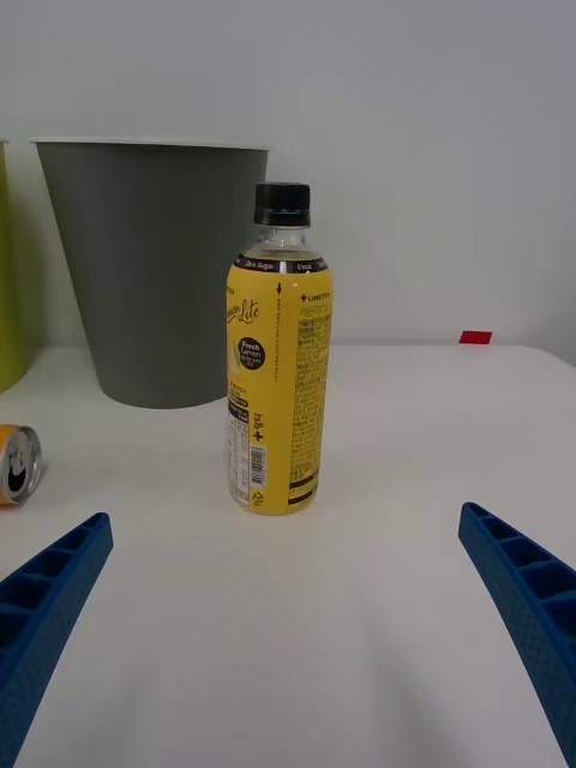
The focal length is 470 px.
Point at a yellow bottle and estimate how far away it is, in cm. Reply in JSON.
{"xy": [279, 305], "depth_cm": 25.2}
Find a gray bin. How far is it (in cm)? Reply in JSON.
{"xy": [149, 255], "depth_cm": 37.4}
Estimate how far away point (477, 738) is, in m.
0.197
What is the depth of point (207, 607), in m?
0.250
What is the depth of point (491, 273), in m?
0.601
